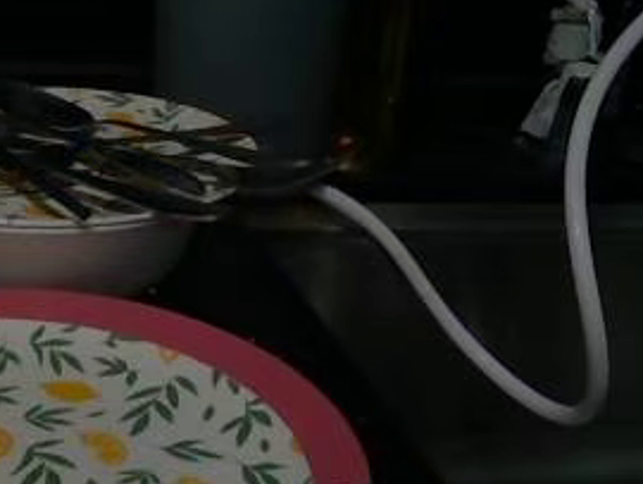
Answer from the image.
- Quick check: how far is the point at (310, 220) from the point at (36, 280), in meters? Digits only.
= 0.282
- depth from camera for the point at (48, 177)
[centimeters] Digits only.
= 39.4
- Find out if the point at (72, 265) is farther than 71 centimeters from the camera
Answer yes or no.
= no
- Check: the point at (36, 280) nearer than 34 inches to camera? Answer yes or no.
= yes
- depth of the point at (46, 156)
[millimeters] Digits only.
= 405
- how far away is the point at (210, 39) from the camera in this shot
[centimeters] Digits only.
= 55.9
